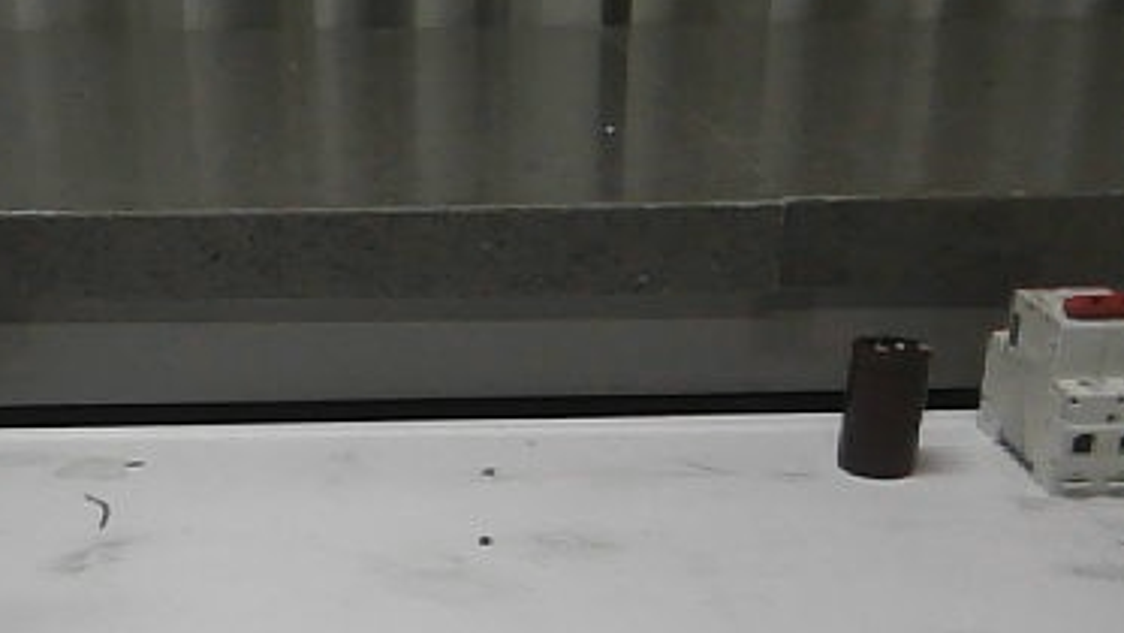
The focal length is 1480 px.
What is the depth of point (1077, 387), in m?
0.563
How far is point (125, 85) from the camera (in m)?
1.302
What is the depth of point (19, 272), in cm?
62.3
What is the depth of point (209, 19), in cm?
120.7
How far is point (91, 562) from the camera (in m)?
0.538
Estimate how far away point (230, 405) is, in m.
0.665
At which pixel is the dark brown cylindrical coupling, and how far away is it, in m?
(881, 429), 0.579 m
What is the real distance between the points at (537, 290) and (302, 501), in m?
0.139
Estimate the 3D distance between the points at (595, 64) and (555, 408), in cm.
65.9
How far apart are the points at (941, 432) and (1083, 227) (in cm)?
10.1
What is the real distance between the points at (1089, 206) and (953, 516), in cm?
16.4
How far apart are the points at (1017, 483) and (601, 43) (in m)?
0.743
